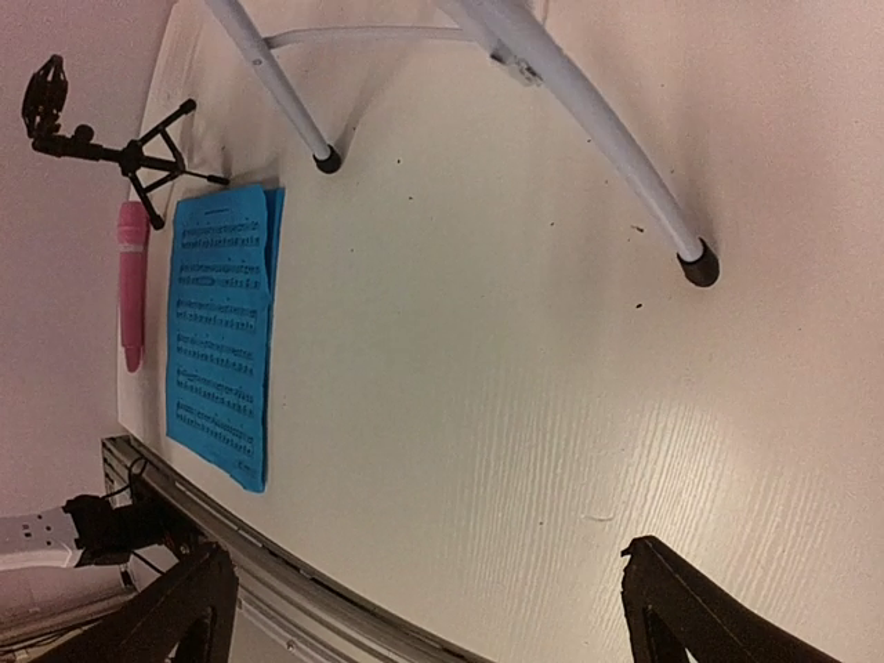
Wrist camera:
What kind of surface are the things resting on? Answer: They are on a pale, off-white surface with a faint wood-grain texture.
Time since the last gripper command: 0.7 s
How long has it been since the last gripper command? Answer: It has been 0.7 s since the last gripper command.
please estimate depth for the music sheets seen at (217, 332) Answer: 46.6 cm
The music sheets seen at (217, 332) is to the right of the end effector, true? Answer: no
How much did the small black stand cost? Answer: I can't tell what the stand cost from a photo.
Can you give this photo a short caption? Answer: A robot gripper's view of a pale tabletop with blue sheet music, a pink microphone-like object and a small black tripod stand.
